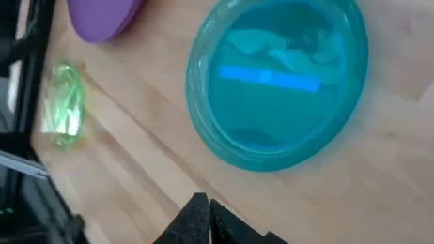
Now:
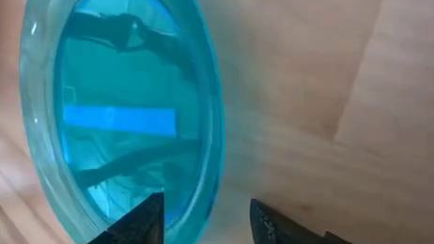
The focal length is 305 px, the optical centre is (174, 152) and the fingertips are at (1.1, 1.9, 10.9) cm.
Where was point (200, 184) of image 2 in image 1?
[326, 123]
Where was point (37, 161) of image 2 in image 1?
[191, 95]
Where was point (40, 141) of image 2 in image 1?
[198, 80]
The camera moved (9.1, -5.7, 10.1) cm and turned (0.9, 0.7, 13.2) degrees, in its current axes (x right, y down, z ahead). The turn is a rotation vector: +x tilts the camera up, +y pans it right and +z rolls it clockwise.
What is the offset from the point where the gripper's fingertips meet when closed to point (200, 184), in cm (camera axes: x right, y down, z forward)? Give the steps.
In image 1: (326, 123)
Lens distortion: small
Without the rotation = (326, 123) rotated by (-0.9, -0.7, -13.2) degrees = (311, 95)
Parallax in x = 311 − 200 = 111 px
Pixels from centre = 311 − 174 = 137 px
Depth = (focal length × move right − pixels from centre × move ahead) ÷ parallax = (305 × 9.1 − 137 × 10.1) ÷ 111 = (2775.5 − 1383.7) ÷ 111 = 1391.8 ÷ 111 = 12.5 cm
Right of the camera = (x − centre x) × depth ÷ focal length = (200 − 174) × 12.5 ÷ 305 = 1.1 cm
Down from the camera = (y − centre y) × depth ÷ focal length = (184 − 152) × 12.5 ÷ 305 = 1.3 cm
Offset = (right, down, depth) − fingertips = (1.1, 1.3, 12.5) − (1.1, 1.9, 10.9) = (0.0, -0.6, 1.6) cm
Is that point where the fingertips would close? no
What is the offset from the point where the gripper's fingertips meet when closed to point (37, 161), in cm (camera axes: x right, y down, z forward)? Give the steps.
In image 1: (191, 95)
Lens distortion: small
Without the rotation = (191, 95) rotated by (-0.9, -0.7, -13.2) degrees = (174, 98)
Parallax in x = 174 − 37 = 137 px
Pixels from centre = 174 − 174 = 0 px
Depth = (focal length × move right − pixels from centre × move ahead) ÷ parallax = (305 × 9.1 − 0 × 10.1) ÷ 137 = (2775.5 − 0) ÷ 137 = 2775.5 ÷ 137 = 20.3 cm
Right of the camera = (x − centre x) × depth ÷ focal length = (37 − 174) × 20.3 ÷ 305 = -9.1 cm
Down from the camera = (y − centre y) × depth ÷ focal length = (161 − 152) × 20.3 ÷ 305 = 0.6 cm
Offset = (right, down, depth) − fingertips = (-9.1, 0.6, 20.3) − (1.1, 1.9, 10.9) = (-10.2, -1.3, 9.4) cm
Is that point where the fingertips would close? no
